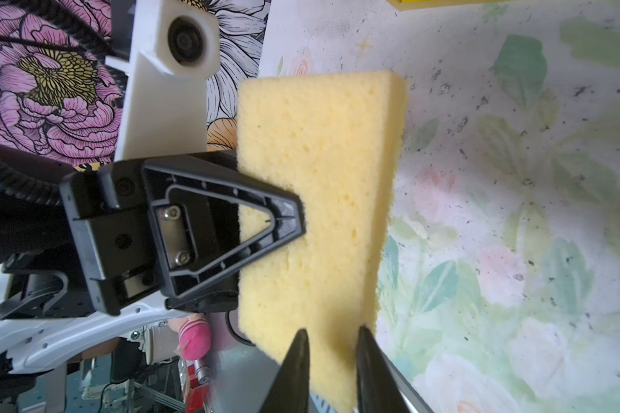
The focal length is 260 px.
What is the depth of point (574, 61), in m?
0.164
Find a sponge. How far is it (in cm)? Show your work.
Pixel: (320, 127)
Edge pixels: (313, 389), (323, 75)
Apparent span = √((323 - 313)² + (389 - 75)²) = 314 px
Physical span ≈ 11.9 cm
Distance from the camera = focal length · physical span / apparent span = 260 · 11.9 / 314 = 9.9 cm
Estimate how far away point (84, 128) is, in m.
0.467
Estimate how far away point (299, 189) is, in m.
0.104
